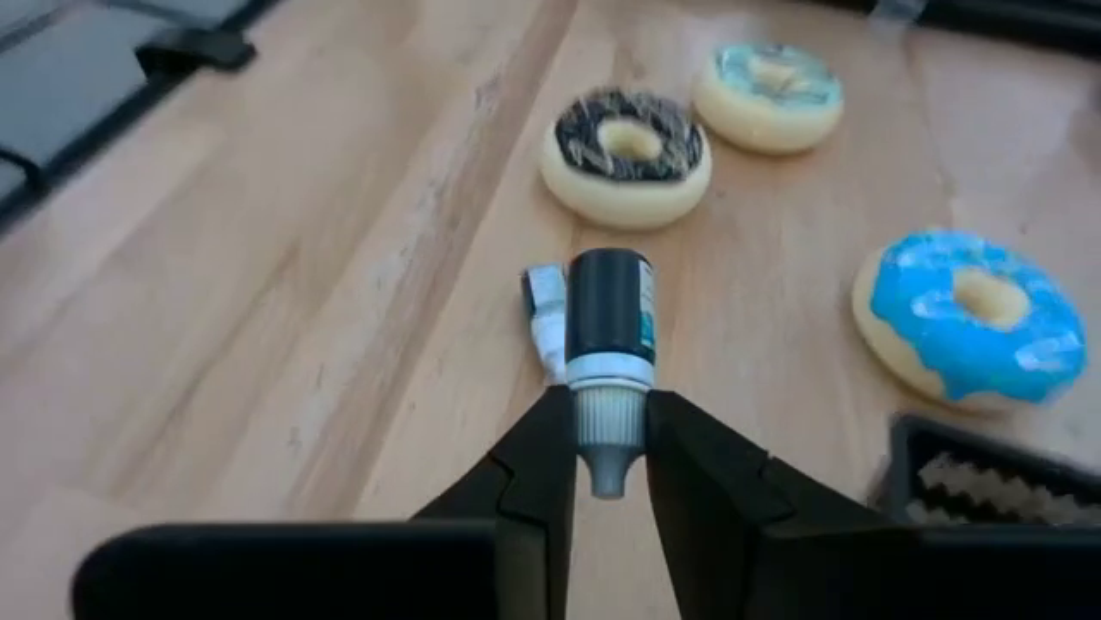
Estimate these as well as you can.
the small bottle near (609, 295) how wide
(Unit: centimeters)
~1.7 centimetres

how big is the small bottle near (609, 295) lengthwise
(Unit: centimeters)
~5.2 centimetres

